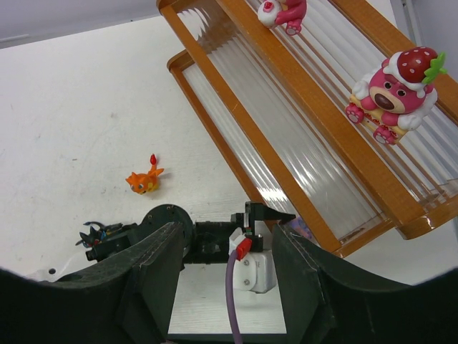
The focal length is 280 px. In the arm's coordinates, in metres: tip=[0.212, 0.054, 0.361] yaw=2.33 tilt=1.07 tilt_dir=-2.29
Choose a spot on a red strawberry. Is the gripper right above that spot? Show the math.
Red strawberry: at (413, 61)
Where the gripper would land: (254, 218)
Error right in the picture: about 0.108 m
Error up in the picture: about 0.082 m
Picture right, in the arm's axes = (cos(yaw), sin(yaw)) = (cos(2.33), sin(2.33)) = (-0.688, 0.725)
Picture up, in the arm's axes = (-sin(yaw), cos(yaw)) = (-0.725, -0.688)
Move = error right * picture right + error up * picture up = 0.108 * (-0.688, 0.725) + 0.082 * (-0.725, -0.688) = (-0.134, 0.022) m
Target = tip + move = (0.212, 0.054) + (-0.134, 0.022) = (0.078, 0.076) m
Distance to move = sqrt((-0.134)^2 + 0.022^2) = 0.136 m
Lined up (within 0.02 m)? 0.136 >= 0.02, so no
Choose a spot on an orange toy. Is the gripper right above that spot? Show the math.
Orange toy: at (142, 183)
Where the gripper would land: (254, 218)
Error right in the picture: about -0.211 m
Error up in the picture: about 0.068 m
Picture right, in the arm's axes = (cos(yaw), sin(yaw)) = (cos(2.33), sin(2.33)) = (-0.688, 0.725)
Picture up, in the arm's axes = (-sin(yaw), cos(yaw)) = (-0.725, -0.688)
Move = error right * picture right + error up * picture up = -0.211 * (-0.688, 0.725) + 0.068 * (-0.725, -0.688) = (0.096, -0.200) m
Target = tip + move = (0.212, 0.054) + (0.096, -0.200) = (0.308, -0.146) m
Distance to move = sqrt(0.096^2 + (-0.200)^2) = 0.222 m
Lined up (within 0.02 m)? 0.222 >= 0.02, so no
